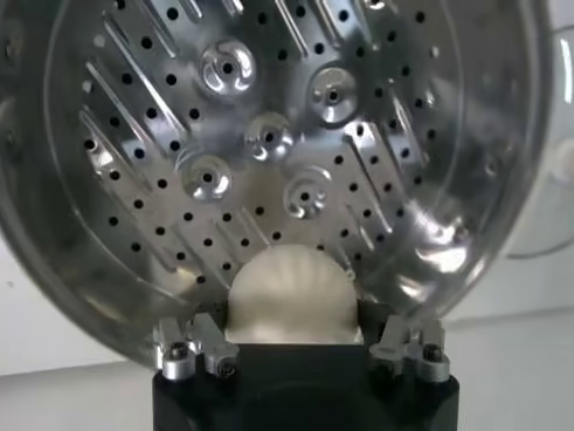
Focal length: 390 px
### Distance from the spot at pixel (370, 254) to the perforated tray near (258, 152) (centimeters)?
Straight line: 12.1cm.

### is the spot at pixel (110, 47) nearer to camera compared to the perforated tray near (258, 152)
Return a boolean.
true

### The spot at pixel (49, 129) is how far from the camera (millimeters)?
Somewhere near 237mm.

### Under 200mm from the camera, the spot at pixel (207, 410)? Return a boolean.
true

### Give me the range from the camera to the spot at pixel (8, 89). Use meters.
Estimated at 0.190m.

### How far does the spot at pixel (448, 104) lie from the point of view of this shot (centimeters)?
The depth is 27.7cm.

